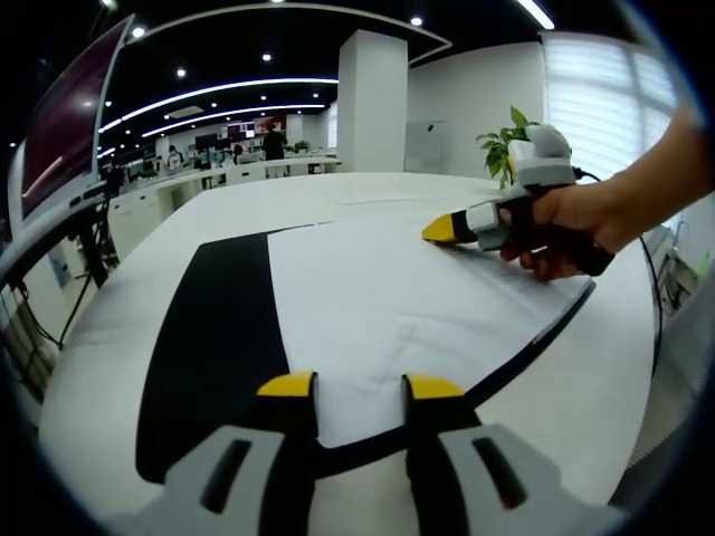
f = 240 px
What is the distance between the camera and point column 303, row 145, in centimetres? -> It's 494.9 centimetres away.
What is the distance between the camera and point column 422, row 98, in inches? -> I'd say 116.9 inches.
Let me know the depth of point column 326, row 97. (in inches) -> 219.2 inches, roughly.
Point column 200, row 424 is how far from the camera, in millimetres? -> 83 millimetres, roughly.
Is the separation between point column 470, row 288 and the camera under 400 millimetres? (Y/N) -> Y.
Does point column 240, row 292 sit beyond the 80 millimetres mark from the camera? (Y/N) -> Y.
